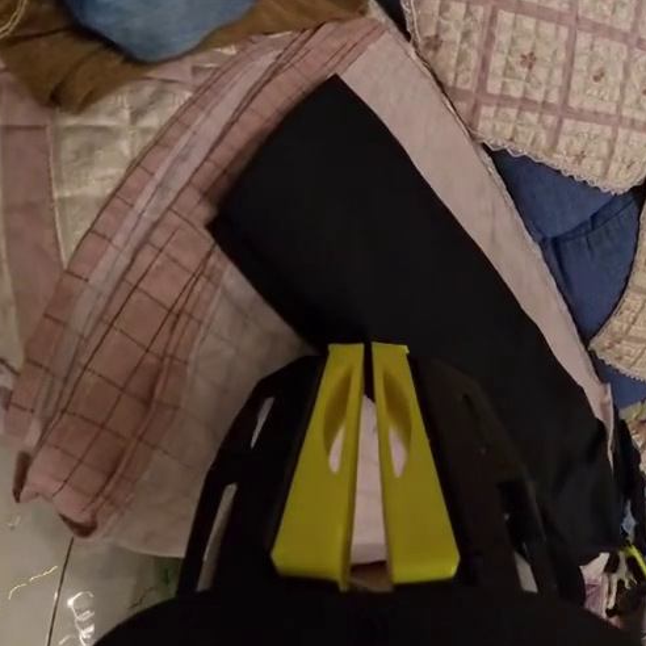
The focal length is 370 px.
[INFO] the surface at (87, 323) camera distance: 18.1 centimetres
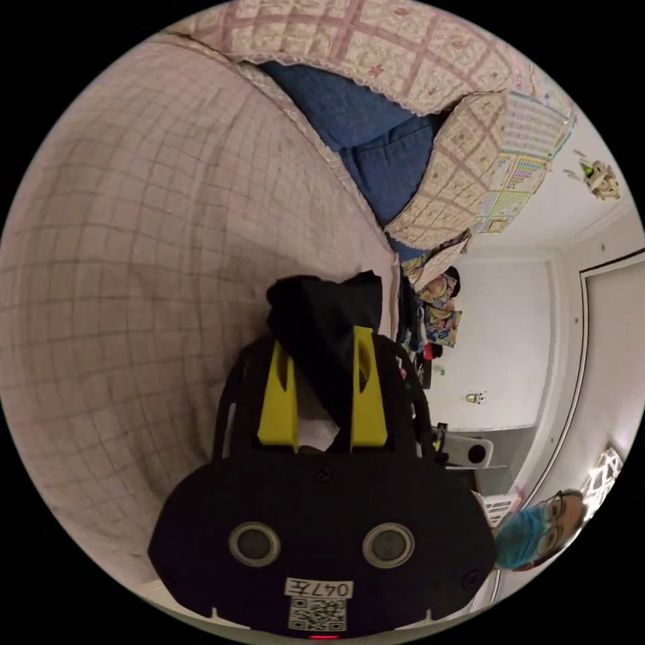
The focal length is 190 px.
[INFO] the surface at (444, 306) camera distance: 262.6 centimetres
